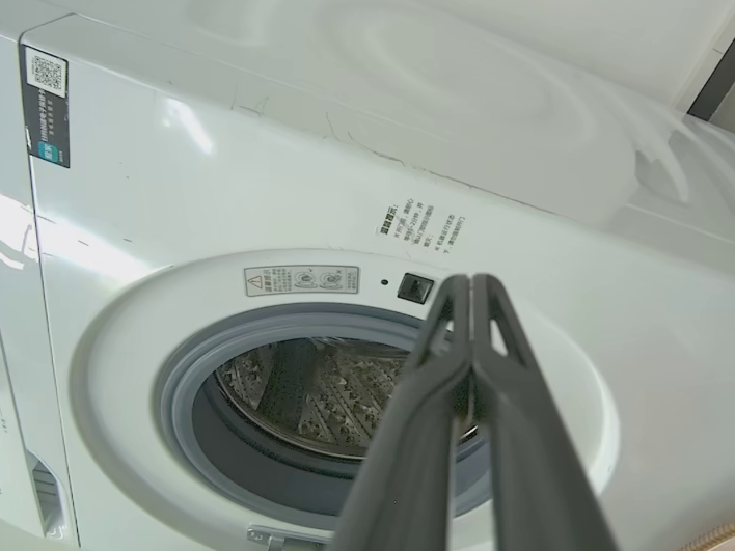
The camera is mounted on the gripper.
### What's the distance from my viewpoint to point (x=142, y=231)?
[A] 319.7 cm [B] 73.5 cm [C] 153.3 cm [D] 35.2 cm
D

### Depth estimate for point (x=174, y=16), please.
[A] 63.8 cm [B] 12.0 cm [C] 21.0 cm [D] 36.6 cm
D

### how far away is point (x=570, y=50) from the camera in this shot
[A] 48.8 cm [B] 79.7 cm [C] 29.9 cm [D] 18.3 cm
B

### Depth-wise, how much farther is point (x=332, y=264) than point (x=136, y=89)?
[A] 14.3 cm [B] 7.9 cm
B

